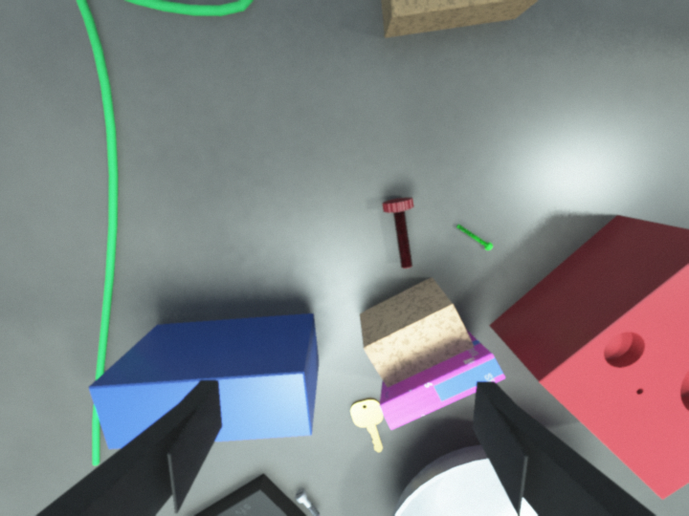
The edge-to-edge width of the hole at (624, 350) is 21 mm.
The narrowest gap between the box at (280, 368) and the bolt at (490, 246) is 114 mm.
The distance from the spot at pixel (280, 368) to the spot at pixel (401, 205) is 115 mm.
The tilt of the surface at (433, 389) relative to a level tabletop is 19 degrees.
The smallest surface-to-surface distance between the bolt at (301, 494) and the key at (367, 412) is 70 mm.
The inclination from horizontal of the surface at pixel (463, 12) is 90 degrees.
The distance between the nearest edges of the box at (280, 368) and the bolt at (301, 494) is 118 mm.
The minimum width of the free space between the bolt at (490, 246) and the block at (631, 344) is 45 mm.
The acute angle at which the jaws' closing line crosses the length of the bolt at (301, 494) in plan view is 59 degrees.
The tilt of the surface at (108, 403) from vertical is 90 degrees.
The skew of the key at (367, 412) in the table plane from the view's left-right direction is 74 degrees.
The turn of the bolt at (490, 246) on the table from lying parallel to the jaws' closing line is 33 degrees.
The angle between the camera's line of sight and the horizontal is 74 degrees.
